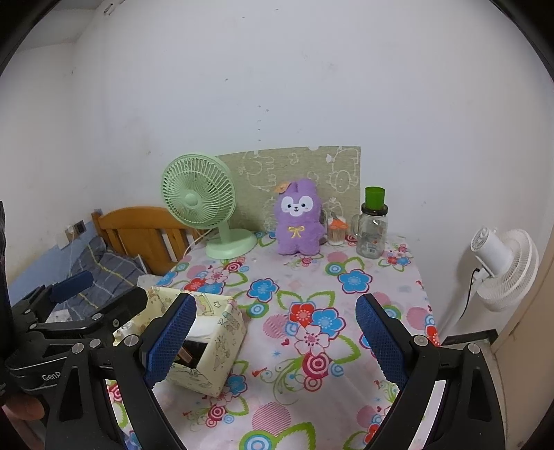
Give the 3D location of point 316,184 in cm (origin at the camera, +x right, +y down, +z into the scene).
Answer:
(12.7, -16.1, 63.7)

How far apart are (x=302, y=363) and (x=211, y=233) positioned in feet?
2.071

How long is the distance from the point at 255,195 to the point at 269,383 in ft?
1.869

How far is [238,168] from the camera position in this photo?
2.225 ft

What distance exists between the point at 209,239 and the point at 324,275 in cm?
45.5

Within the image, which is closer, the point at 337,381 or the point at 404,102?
the point at 337,381

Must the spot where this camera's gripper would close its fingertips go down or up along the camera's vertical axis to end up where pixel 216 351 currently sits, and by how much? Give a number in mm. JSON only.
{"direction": "down", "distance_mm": 129}

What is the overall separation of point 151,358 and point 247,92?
68.5cm

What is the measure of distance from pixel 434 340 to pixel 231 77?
857mm

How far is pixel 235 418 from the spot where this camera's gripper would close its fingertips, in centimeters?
26.4

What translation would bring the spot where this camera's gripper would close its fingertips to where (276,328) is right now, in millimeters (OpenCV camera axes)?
(0, 140, 259)

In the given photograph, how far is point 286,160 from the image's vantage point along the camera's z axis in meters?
0.625

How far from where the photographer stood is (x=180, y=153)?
701mm

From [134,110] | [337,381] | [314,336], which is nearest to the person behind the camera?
[337,381]

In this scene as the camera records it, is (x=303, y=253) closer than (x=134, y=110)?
Yes

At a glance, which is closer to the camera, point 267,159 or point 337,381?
point 337,381

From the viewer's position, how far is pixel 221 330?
0.288m

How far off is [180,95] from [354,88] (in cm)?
58.2

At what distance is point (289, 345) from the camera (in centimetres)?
34.9

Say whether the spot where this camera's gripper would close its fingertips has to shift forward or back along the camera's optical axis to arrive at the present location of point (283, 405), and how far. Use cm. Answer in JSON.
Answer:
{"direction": "forward", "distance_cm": 11.8}

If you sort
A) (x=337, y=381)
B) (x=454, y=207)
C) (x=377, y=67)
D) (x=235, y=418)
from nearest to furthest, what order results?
(x=235, y=418) < (x=337, y=381) < (x=377, y=67) < (x=454, y=207)

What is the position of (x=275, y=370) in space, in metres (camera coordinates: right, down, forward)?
(0.000, 0.223, 0.308)

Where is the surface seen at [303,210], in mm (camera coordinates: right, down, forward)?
(78, -74, 584)

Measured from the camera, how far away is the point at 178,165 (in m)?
0.475

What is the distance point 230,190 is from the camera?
514mm

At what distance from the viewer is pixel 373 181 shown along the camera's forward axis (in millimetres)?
578

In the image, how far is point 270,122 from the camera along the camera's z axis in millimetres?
576
